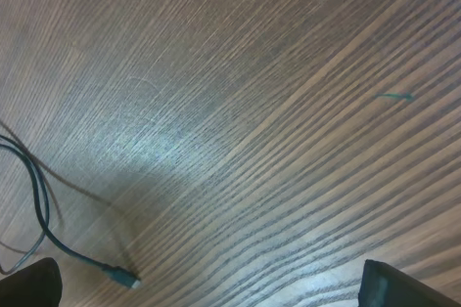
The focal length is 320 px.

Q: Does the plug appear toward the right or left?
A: left
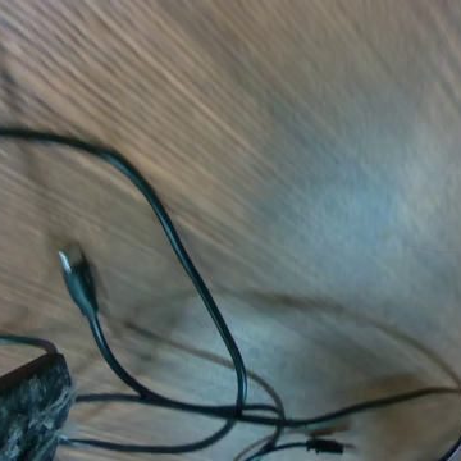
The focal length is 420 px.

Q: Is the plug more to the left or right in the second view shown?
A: left
